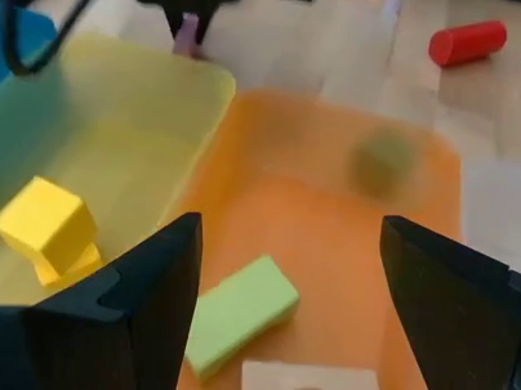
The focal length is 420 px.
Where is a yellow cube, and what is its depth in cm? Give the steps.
Position in the image: (43, 223)
Edges: (18, 195), (79, 256)
Apparent size = sqrt((79 - 18)^2 + (256 - 195)^2) = 86 px
True size: about 4.1 cm
Distance from the camera = focal length * true size / apparent size = 420 * 4.1 / 86 = 20.0 cm
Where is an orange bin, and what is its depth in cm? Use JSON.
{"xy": [343, 223], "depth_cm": 26.7}
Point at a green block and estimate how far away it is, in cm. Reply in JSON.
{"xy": [240, 300], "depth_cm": 20.2}
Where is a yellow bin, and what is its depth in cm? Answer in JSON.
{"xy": [124, 133], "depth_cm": 30.4}
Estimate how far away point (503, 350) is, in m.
0.062
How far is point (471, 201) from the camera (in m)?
0.284
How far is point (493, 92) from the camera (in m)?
0.355
